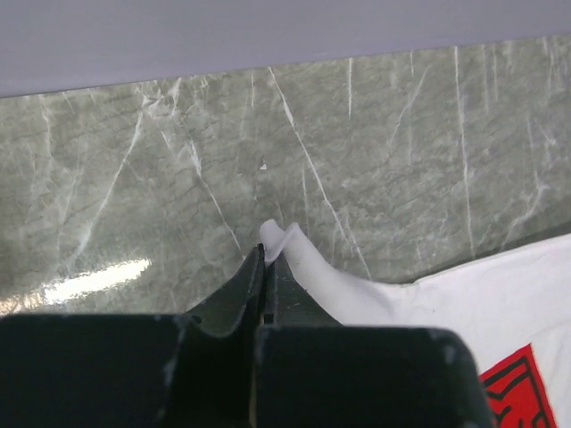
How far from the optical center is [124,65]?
291 mm

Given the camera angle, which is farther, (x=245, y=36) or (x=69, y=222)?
(x=245, y=36)

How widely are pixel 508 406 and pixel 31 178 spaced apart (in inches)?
20.21

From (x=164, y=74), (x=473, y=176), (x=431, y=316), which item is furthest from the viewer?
(x=473, y=176)

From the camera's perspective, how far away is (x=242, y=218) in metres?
0.310

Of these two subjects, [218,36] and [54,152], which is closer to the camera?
[54,152]

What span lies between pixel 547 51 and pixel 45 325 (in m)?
0.622

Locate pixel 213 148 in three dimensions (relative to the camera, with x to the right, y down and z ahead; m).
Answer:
(-0.062, -0.060, 0.308)

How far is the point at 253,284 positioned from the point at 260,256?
1.29 inches

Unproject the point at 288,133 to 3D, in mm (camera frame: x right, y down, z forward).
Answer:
(4, -79, 333)

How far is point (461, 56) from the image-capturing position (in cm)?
41.6

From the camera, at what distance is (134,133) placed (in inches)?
11.34

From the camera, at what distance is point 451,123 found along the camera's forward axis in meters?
0.400

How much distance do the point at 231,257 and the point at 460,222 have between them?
26.0cm

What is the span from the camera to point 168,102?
29.9cm

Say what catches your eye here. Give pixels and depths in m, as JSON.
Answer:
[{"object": "t-shirt", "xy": [464, 303], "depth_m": 0.373}]

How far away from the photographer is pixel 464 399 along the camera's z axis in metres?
0.029

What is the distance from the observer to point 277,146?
12.91 inches
